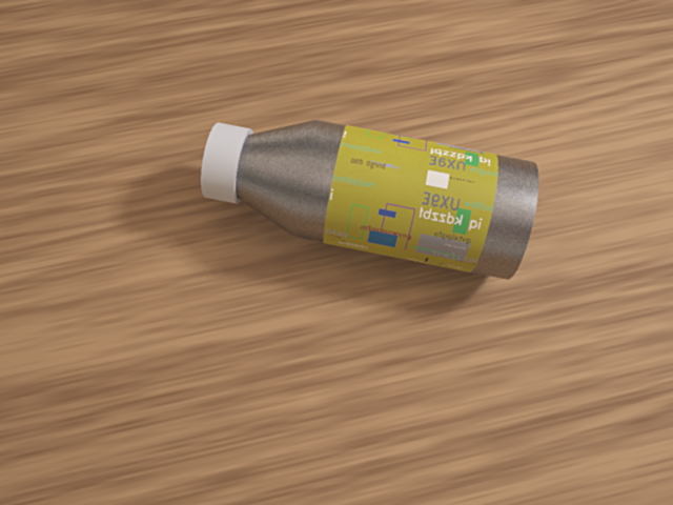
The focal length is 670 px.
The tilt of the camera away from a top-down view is 18°.
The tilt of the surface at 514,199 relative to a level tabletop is 5°.
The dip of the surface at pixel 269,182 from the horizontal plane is 42°.
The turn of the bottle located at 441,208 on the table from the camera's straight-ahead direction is 83°.
